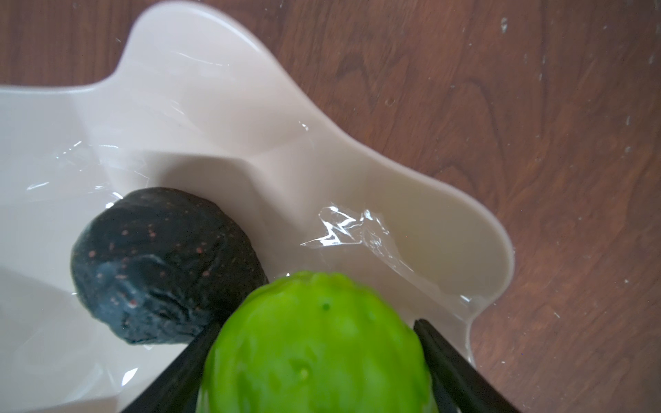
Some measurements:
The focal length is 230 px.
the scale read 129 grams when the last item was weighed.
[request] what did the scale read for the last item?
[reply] it read 129 grams.
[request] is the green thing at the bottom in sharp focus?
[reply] no, it's a bit blurry
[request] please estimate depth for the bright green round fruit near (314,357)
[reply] Roughly 0.062 m
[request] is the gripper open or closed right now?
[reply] partly open, around a green object
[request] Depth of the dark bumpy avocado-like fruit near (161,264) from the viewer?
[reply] Roughly 0.081 m
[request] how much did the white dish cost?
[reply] can't tell from the photo
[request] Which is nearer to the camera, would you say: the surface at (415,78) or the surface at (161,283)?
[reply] The surface at (161,283)
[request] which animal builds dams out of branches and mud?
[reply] a beaver
